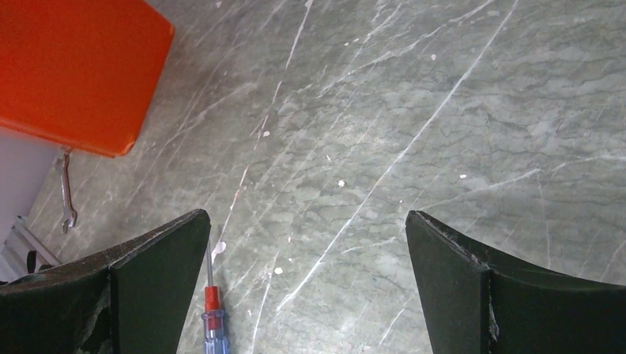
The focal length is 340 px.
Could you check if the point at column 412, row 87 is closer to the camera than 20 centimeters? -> no
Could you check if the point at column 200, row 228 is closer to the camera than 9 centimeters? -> no
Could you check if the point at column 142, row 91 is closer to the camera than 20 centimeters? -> no
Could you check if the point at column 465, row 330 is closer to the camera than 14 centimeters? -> yes
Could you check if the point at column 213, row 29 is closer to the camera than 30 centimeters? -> no
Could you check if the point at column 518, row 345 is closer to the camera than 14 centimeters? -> yes
